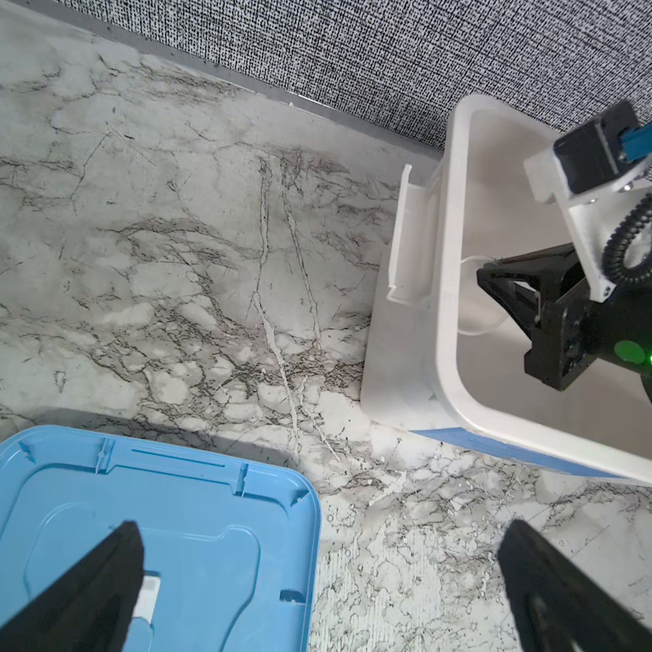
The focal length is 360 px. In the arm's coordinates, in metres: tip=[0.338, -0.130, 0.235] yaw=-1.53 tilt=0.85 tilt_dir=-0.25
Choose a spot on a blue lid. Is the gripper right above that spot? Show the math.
Blue lid: at (227, 514)
Spot straight below the gripper: (230, 495)
Gap right in the picture ≈ -0.002 m
Gap up in the picture ≈ -0.014 m
Picture right, in the arm's axes = (cos(yaw), sin(yaw)) = (cos(-1.53), sin(-1.53)) = (0.041, -0.999)
Picture up, in the arm's axes = (-sin(yaw), cos(yaw)) = (0.999, 0.041)
Move = gap right * picture right + gap up * picture up = -0.002 * (0.041, -0.999) + (-0.014) * (0.999, 0.041) = (-0.014, 0.001) m
Goal = tip + move = (0.338, -0.130) + (-0.014, 0.001) = (0.324, -0.129) m
Distance to move = sqrt((-0.014)^2 + 0.001^2) = 0.014 m
Lined up (within 0.02 m)? 0.014 < 0.02, so yes
